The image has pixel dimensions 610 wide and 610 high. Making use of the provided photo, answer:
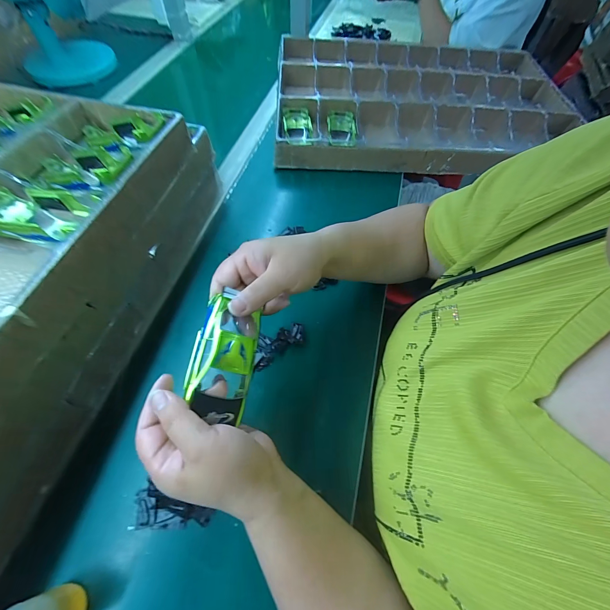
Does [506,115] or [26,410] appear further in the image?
[506,115]

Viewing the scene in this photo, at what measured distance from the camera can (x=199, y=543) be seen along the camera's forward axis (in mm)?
282

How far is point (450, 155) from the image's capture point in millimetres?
545

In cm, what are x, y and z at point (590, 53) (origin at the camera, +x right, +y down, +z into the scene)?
(113.9, -100.4, 118.7)

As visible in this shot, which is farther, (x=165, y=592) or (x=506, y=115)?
(x=506, y=115)

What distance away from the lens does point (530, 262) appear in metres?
0.228

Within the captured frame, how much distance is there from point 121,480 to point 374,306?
0.355 m

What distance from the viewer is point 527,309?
0.697ft

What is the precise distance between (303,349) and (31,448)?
283mm

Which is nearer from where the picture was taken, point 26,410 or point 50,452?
point 26,410

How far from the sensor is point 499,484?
7.24 inches

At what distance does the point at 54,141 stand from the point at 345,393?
0.470 meters

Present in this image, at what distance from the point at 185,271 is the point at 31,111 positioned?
0.284 meters

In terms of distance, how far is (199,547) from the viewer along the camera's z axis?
281 mm

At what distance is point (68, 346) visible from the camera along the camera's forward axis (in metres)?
0.286

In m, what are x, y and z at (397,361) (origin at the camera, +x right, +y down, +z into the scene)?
(0.091, 0.055, 0.292)

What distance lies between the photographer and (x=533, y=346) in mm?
209

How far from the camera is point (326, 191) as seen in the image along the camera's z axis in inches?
23.29

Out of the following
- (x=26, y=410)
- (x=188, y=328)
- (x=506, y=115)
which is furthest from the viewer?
(x=506, y=115)

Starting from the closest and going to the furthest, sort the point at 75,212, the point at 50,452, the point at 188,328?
1. the point at 50,452
2. the point at 75,212
3. the point at 188,328

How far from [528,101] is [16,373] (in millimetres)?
1013

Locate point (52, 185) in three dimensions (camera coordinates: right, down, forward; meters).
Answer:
(-0.286, -0.135, 0.337)

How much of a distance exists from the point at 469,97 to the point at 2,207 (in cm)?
90.3
